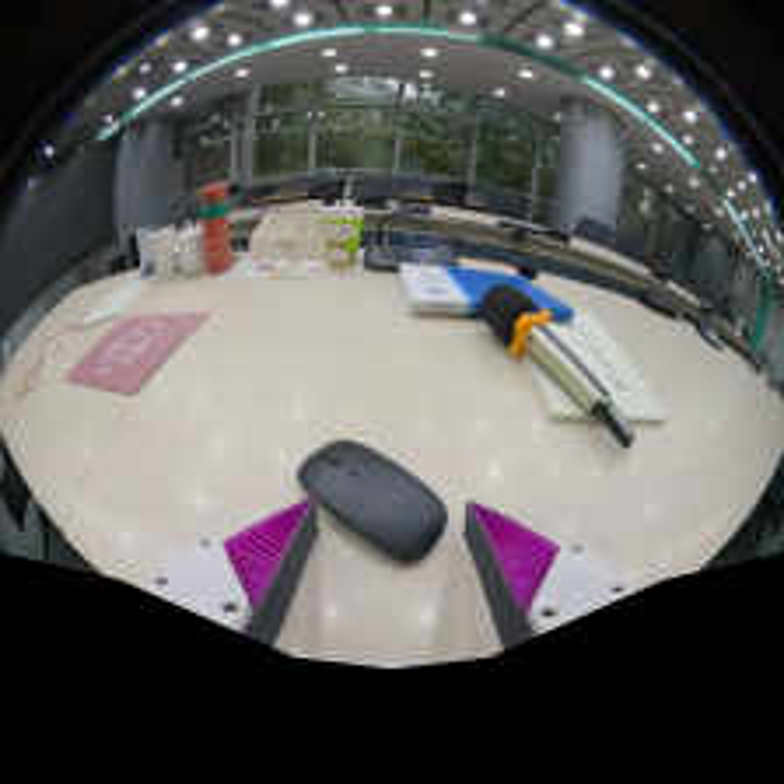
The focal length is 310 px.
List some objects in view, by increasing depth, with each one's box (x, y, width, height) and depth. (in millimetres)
- black computer mouse: [298, 441, 150, 119]; 196 mm
- microphone: [480, 284, 154, 164]; 358 mm
- white notepad: [528, 312, 137, 112]; 429 mm
- blue and white book: [399, 262, 175, 60]; 473 mm
- orange bottle: [200, 182, 31, 91]; 495 mm
- green snack container: [322, 206, 42, 64]; 528 mm
- white cup: [147, 228, 28, 52]; 531 mm
- white cup: [175, 228, 31, 48]; 540 mm
- black office chair: [434, 182, 35, 24]; 2442 mm
- black office chair: [574, 217, 38, 31]; 2532 mm

